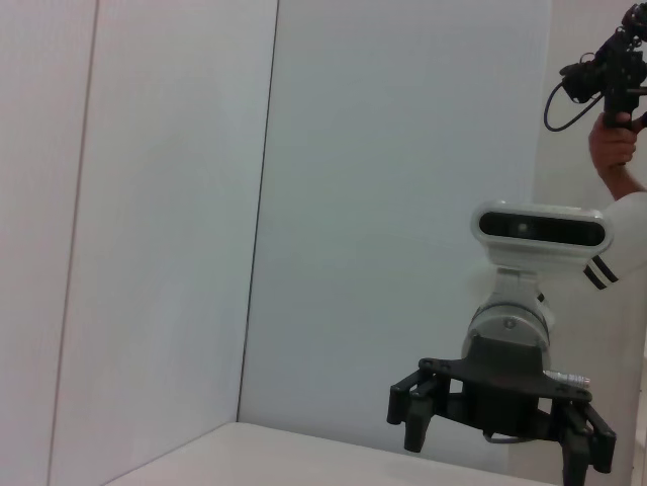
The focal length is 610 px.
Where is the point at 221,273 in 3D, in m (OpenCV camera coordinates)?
(-0.127, 0.037, 0.822)

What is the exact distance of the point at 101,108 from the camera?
56.8 cm

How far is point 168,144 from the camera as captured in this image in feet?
2.214

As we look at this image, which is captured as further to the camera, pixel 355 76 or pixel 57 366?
pixel 355 76

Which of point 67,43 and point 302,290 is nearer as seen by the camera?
point 67,43

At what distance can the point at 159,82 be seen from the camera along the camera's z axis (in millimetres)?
644

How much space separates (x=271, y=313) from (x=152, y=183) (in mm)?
315

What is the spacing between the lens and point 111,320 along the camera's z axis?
62.2cm

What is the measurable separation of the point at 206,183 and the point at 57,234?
0.810 ft

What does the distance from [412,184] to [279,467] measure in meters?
0.402

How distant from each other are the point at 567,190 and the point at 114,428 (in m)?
1.307

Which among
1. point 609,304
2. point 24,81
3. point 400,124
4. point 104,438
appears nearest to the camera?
point 24,81

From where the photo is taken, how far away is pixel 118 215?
61.0 cm

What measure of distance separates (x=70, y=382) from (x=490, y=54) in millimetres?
636

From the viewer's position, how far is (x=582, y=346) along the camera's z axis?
143.8 cm

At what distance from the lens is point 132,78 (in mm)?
605

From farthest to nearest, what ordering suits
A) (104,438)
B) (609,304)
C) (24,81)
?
(609,304)
(104,438)
(24,81)

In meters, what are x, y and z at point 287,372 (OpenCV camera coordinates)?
(-0.042, 0.184, 0.898)

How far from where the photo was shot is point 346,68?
0.861m

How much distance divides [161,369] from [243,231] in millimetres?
232

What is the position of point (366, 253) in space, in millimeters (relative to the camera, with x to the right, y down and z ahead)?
(69, 11, 858)

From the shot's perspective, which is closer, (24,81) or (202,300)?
(24,81)

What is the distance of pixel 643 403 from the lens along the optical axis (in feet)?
4.940
